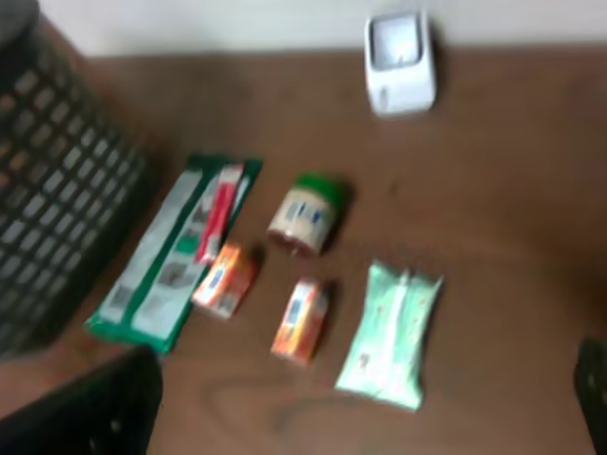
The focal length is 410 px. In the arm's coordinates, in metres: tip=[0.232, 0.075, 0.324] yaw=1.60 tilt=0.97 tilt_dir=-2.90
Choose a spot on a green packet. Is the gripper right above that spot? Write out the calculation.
Green packet: at (380, 374)
Where the gripper would land: (466, 436)
Offset right in the picture ~ -0.076 m
Offset up in the picture ~ 0.054 m
Picture right, in the arm's axes = (cos(yaw), sin(yaw)) = (cos(1.60), sin(1.60)) = (-0.029, 1.000)
Picture up, in the arm's axes = (-sin(yaw), cos(yaw)) = (-1.000, -0.029)
Move = offset right * picture right + offset up * picture up = -0.076 * (-0.029, 1.000) + 0.054 * (-1.000, -0.029) = (-0.052, -0.078) m
Goal = tip + move = (0.232, 0.075) + (-0.052, -0.078) = (0.180, -0.003) m
Length of the move = sqrt((-0.052)**2 + (-0.078)**2) = 0.094 m
Lined up (within 0.02 m)? 0.094 >= 0.02, so no
